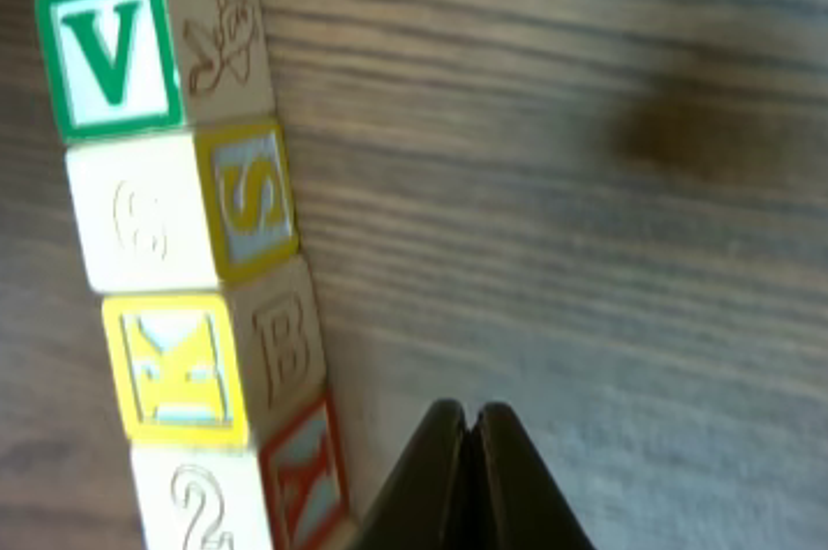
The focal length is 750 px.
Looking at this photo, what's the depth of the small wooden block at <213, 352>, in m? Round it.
0.14 metres.
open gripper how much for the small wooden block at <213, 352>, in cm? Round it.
4 centimetres.
